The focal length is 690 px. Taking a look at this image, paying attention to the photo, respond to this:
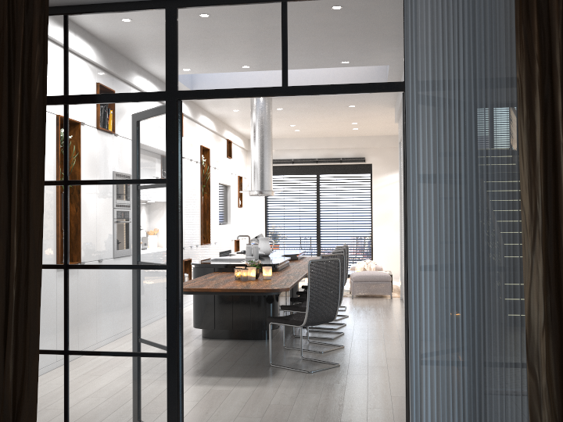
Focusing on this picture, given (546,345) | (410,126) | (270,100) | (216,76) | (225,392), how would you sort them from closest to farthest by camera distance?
(546,345) → (410,126) → (216,76) → (225,392) → (270,100)

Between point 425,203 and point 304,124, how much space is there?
35.4ft

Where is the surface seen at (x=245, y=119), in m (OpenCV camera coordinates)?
(-0.71, -1.78, 13.43)

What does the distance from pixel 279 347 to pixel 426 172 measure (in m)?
4.28

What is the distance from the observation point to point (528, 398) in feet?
11.1

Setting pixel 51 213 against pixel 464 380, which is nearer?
pixel 464 380

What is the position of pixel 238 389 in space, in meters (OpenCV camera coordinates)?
(-0.35, 1.45, 5.63)

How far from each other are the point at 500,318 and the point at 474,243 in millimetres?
407

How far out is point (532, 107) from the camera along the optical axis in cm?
349

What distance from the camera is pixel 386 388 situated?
5688 mm

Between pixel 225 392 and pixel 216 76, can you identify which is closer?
pixel 216 76

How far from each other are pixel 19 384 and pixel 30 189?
1096mm

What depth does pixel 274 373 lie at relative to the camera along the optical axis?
20.4 feet

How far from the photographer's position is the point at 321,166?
54.8 ft

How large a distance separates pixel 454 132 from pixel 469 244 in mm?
586

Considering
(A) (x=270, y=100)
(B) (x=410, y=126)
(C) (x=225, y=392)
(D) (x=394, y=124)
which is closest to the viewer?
(B) (x=410, y=126)

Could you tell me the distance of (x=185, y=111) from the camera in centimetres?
1095

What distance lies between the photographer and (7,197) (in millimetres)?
3894

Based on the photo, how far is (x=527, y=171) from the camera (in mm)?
3477

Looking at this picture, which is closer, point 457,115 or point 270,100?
point 457,115

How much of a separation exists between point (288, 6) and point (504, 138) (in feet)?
4.71

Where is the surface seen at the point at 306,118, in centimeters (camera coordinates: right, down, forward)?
(47, -179, 1343)

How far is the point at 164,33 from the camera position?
412 cm
